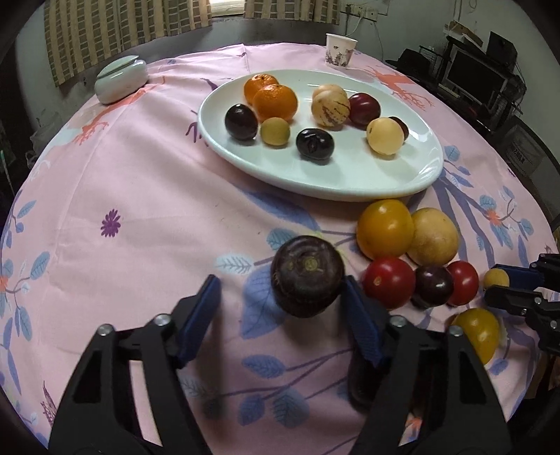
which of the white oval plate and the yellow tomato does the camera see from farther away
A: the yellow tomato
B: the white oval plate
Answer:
B
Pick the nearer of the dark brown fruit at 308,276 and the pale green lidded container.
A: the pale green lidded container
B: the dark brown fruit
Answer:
B
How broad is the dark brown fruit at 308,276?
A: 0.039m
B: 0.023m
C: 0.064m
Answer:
A
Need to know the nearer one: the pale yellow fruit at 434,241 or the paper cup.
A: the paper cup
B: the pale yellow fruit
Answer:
B
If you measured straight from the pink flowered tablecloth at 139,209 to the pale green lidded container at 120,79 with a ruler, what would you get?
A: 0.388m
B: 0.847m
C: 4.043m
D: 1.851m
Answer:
A
